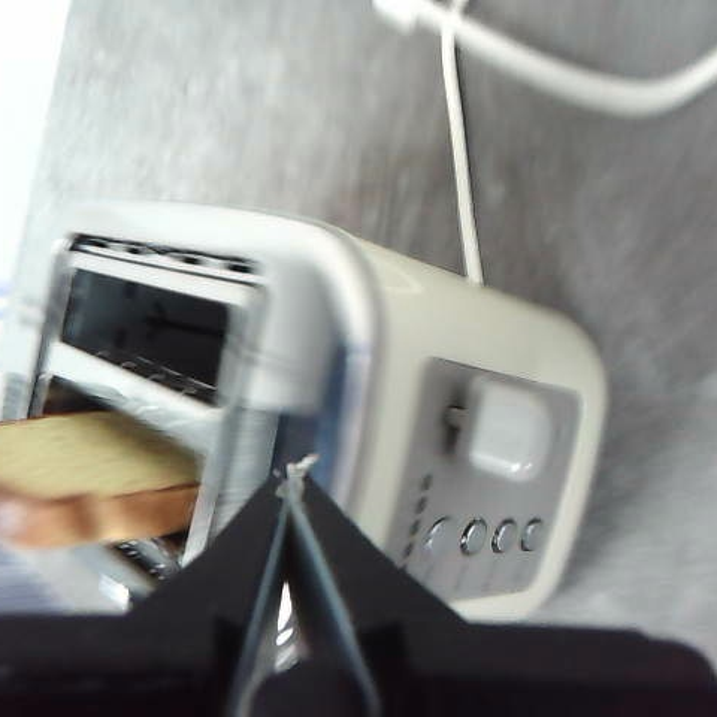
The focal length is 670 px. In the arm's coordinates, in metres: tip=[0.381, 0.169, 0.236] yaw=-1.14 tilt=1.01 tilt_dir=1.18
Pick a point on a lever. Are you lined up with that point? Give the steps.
Lever: at (510, 426)
Where the gripper would land if it went straight down: (694, 533)
Gap right in the picture: about -0.002 m
Gap up in the picture: about 0.025 m
Picture right, in the arm's axes = (cos(yaw), sin(yaw)) = (cos(-1.14), sin(-1.14)) = (0.418, -0.909)
Picture up, in the arm's axes = (-sin(yaw), cos(yaw)) = (0.909, 0.418)
Move = gap right * picture right + gap up * picture up = -0.002 * (0.418, -0.909) + 0.025 * (0.909, 0.418) = (0.022, 0.012) m
New position = tip + move = (0.381, 0.169) + (0.022, 0.012) = (0.403, 0.181) m
Distance to move = sqrt(0.022^2 + 0.012^2) = 0.025 m
Lined up (within 0.02 m)? 0.025 >= 0.02, so no
